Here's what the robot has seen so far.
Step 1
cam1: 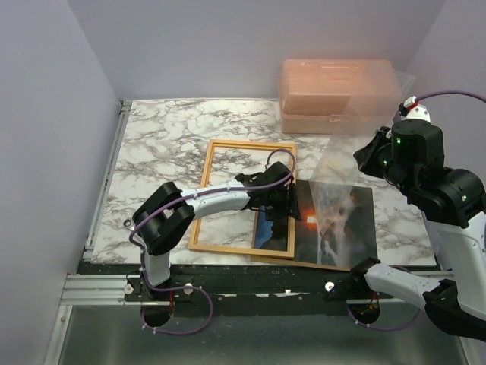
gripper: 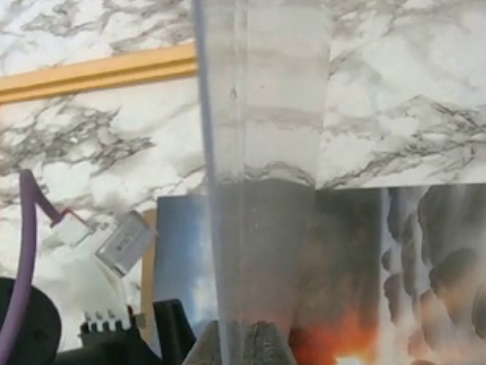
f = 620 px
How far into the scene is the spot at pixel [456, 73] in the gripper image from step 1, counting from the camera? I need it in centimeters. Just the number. 52.2
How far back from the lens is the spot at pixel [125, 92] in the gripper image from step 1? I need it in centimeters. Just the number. 63.0
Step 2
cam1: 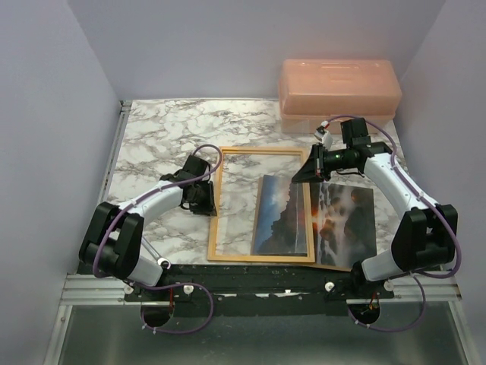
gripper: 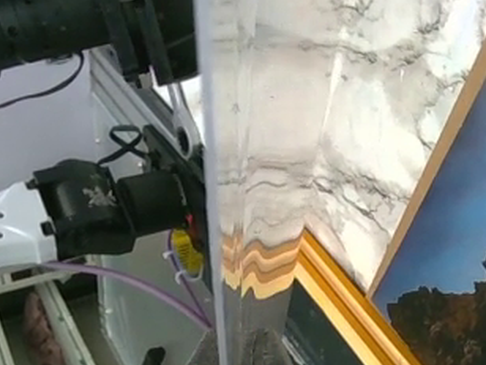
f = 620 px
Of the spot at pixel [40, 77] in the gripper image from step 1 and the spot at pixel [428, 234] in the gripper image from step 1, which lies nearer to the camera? spot at pixel [428, 234] in the gripper image from step 1
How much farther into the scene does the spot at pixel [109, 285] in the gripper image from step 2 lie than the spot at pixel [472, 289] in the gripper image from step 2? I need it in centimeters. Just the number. 73.1
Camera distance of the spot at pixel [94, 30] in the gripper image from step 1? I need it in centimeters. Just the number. 66.3
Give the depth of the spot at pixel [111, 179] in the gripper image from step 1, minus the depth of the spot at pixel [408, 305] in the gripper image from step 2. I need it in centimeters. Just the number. 24.0
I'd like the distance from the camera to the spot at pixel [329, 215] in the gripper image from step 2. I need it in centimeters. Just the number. 43.6
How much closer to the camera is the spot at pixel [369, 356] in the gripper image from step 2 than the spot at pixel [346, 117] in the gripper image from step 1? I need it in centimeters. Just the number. 15.8
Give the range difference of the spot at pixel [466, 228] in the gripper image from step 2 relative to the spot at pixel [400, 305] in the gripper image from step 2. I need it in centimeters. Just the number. -5.8
